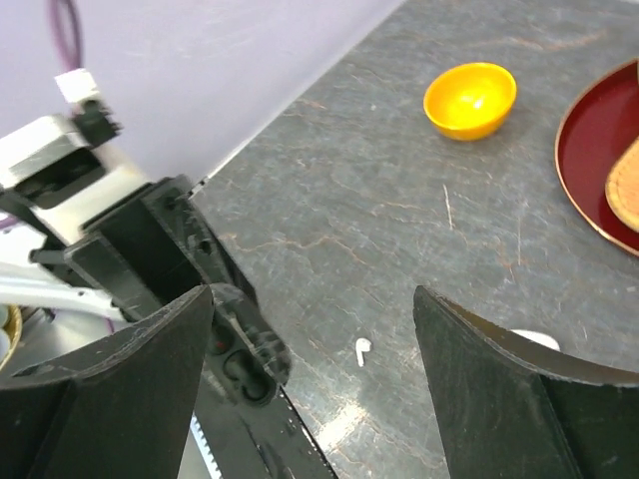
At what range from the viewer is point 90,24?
546 millimetres

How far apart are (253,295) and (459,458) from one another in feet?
0.629

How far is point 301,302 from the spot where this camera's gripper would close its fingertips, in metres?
0.384

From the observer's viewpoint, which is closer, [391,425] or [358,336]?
[391,425]

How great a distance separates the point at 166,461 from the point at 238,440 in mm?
416

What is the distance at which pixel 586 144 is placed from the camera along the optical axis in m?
0.462

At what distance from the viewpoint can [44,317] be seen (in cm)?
72.4

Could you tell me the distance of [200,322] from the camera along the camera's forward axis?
0.133 m

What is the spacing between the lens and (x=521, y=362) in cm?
7.7

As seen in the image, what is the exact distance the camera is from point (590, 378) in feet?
0.208

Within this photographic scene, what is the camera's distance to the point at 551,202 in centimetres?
45.5

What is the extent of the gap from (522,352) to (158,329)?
0.086 metres

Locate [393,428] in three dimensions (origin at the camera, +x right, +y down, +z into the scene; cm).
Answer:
(8.1, 20.0, 41.3)

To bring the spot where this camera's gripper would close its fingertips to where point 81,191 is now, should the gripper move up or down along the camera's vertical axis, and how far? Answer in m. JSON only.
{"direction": "up", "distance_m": 0.049}

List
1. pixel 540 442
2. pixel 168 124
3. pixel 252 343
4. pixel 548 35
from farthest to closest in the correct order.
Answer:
pixel 168 124, pixel 548 35, pixel 252 343, pixel 540 442

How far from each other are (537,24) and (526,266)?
39.7 cm

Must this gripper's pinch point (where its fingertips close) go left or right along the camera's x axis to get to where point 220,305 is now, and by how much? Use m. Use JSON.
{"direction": "left", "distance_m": 0.050}

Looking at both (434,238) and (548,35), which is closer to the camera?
(434,238)

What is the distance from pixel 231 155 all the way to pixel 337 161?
0.777ft

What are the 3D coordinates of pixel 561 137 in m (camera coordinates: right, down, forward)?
(0.291, -0.123, 0.461)

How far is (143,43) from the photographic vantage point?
0.596 meters

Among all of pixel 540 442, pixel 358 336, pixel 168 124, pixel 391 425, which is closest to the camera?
pixel 540 442

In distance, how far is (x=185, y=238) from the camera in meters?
0.228

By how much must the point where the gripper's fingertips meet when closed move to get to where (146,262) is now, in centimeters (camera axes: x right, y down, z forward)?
(-10.4, -0.7, 9.1)

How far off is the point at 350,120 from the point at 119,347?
1.995ft

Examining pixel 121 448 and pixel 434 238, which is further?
pixel 434 238

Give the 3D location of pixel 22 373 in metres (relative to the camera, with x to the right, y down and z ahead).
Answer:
(-0.056, 0.025, 0.073)
